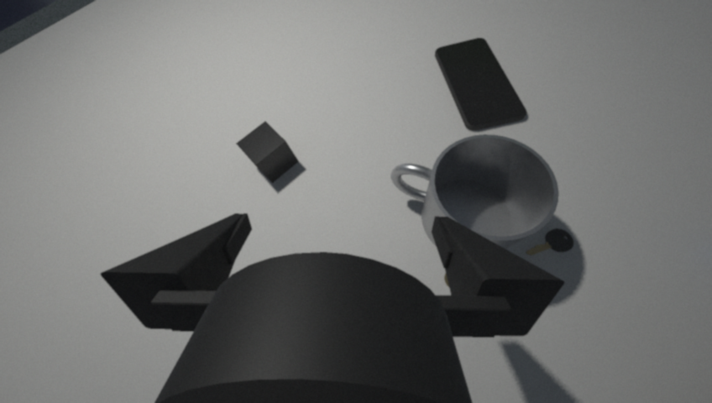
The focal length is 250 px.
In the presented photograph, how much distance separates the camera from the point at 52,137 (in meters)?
0.411

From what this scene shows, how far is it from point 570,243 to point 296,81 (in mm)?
391

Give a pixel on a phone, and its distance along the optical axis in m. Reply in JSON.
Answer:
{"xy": [479, 85], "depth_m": 0.320}

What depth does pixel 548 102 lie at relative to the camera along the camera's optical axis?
0.305m

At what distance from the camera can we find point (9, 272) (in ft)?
1.049

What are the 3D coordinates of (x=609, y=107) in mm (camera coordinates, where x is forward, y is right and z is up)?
(291, 292, 109)

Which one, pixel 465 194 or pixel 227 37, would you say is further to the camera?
pixel 227 37

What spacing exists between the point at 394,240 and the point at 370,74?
0.246 m

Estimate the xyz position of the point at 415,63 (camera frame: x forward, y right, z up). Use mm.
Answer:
(361, 84, 197)

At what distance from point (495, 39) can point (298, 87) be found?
0.289 metres

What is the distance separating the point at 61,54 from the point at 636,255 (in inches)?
37.55

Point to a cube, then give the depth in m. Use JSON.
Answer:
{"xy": [268, 151], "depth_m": 0.282}

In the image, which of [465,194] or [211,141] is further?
[211,141]

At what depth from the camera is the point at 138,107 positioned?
0.411m

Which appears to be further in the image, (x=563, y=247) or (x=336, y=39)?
(x=336, y=39)

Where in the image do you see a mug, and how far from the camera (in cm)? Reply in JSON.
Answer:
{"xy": [486, 188], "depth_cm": 27.0}

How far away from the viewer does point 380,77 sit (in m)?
0.360

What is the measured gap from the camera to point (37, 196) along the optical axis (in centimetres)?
36.5

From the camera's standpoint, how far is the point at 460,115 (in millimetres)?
313

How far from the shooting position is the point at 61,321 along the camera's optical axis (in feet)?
0.930

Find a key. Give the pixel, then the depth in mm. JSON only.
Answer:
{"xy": [554, 242], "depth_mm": 241}
